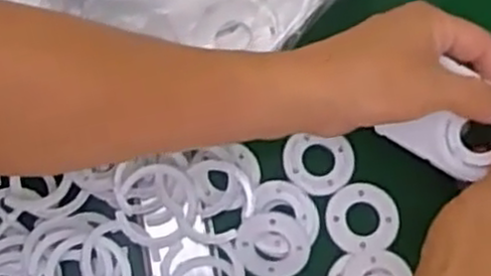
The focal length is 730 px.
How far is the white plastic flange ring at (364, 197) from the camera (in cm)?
45.8
